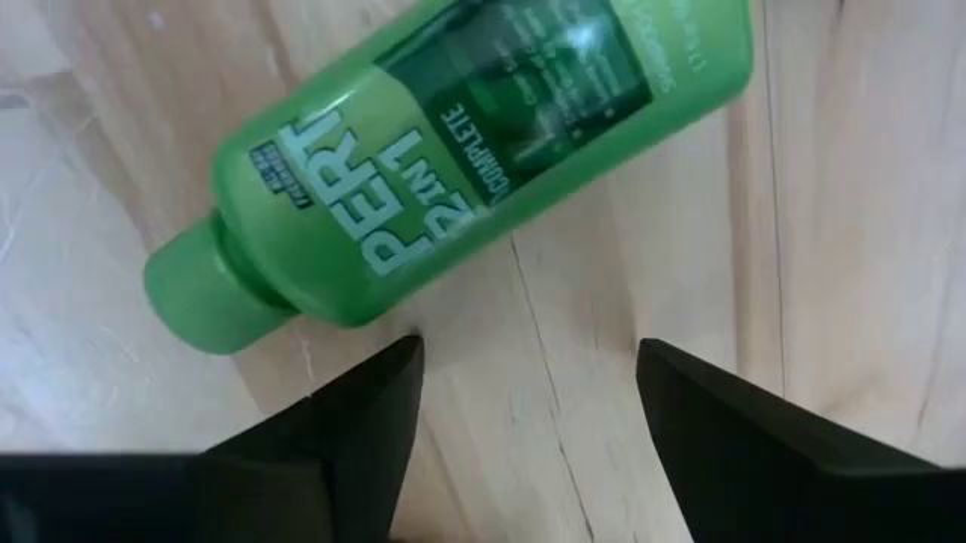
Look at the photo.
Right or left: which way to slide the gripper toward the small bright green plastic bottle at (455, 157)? Left, as far as I can tell.
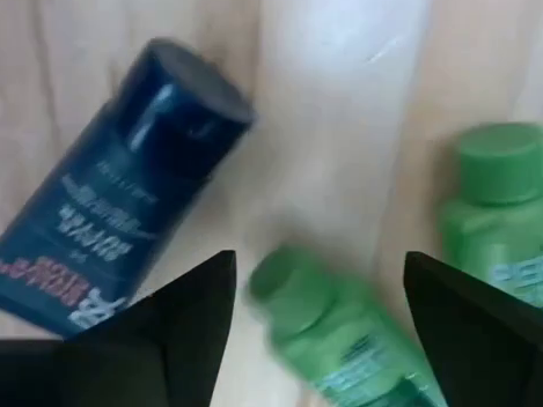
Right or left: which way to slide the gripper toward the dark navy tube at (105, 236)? Left, as far as I can tell.
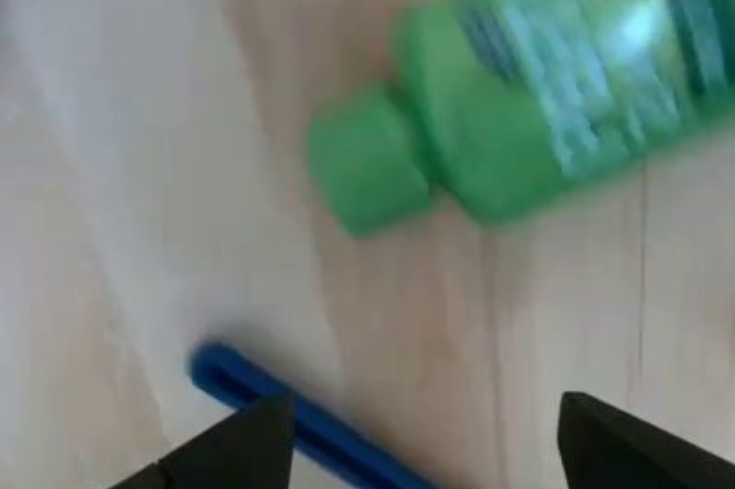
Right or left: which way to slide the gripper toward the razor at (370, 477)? Left, as far as I can tell.
